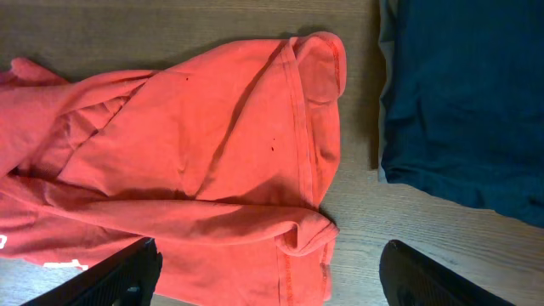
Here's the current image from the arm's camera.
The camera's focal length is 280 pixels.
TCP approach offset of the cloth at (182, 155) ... 22.4 centimeters.
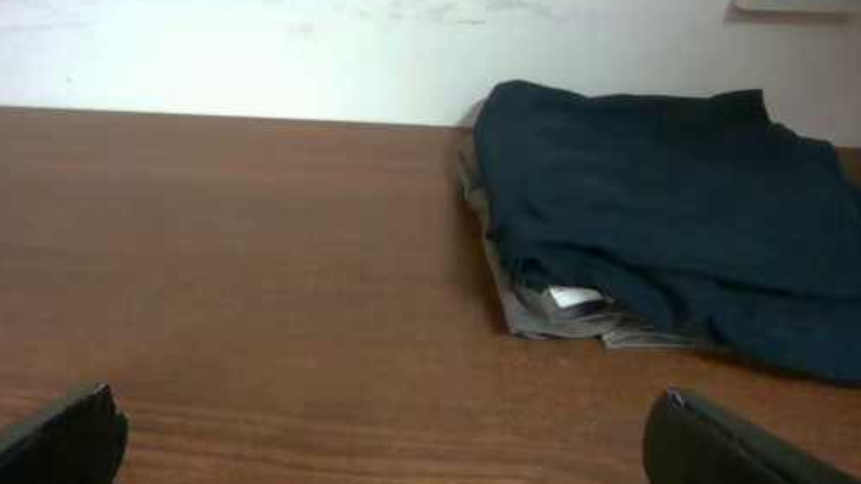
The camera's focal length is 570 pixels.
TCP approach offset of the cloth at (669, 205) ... 28.0 centimeters.
